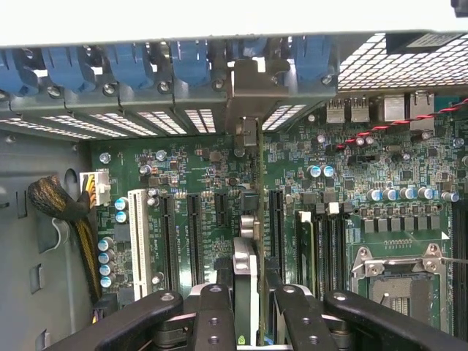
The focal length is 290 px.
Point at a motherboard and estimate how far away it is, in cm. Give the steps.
Location: (358, 219)
Edge pixels: (97, 227), (452, 222)
Span in pixels = √((452 - 97)² + (227 - 222)²) = 355 px
True span ≈ 27.5 cm
Depth = focal length × true span / span in pixels = 290 × 27.5 / 355 = 22.5 cm
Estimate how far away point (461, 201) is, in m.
0.220
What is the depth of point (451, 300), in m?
0.226
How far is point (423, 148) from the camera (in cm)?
22.2
